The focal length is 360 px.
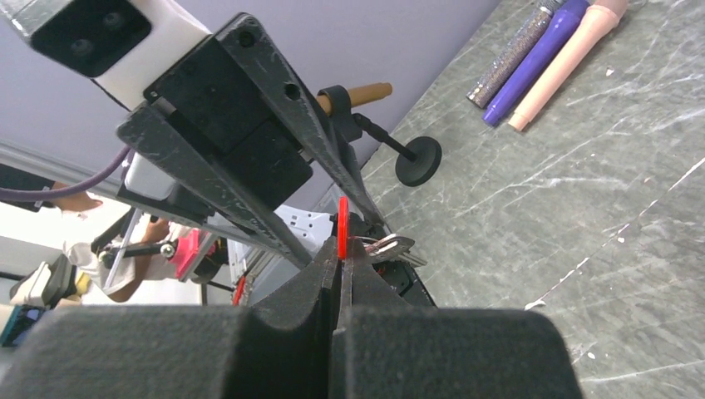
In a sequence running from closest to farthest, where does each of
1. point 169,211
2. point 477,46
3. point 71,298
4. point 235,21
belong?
point 235,21 < point 169,211 < point 477,46 < point 71,298

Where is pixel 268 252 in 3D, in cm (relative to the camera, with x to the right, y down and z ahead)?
(-27.0, 16.2, 107.2)

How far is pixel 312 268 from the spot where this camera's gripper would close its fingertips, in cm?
4.6

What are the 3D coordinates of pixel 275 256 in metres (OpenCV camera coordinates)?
(-0.236, 0.166, 1.023)

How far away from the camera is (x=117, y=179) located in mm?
737

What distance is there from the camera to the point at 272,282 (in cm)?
98.4

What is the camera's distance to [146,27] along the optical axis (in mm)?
170

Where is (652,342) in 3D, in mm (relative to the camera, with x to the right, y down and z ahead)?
(313, 155, 380)

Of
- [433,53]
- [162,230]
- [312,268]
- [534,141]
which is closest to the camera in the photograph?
[312,268]

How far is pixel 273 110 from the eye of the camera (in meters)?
0.190

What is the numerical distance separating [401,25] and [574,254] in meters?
0.561

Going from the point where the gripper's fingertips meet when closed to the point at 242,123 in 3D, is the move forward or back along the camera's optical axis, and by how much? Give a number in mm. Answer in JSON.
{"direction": "forward", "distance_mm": 54}

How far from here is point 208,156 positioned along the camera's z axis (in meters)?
0.190

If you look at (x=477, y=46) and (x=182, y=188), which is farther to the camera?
(x=477, y=46)

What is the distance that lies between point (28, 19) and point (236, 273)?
1.113m

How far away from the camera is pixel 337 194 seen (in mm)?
914

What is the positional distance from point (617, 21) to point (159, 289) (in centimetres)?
333.1

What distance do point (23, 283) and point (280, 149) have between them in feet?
10.696

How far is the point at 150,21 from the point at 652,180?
534 millimetres

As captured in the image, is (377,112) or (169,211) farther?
(377,112)

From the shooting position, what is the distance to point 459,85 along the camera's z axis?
75.5 centimetres

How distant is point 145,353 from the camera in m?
0.031

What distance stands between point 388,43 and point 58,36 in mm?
706

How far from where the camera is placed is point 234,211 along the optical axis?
0.622 feet

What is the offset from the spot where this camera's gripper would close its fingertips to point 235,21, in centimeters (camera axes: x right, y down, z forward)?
(-5.5, -10.5, 2.7)

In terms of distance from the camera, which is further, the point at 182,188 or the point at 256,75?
the point at 182,188

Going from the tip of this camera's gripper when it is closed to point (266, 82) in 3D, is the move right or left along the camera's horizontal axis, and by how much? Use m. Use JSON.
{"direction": "left", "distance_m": 0.041}
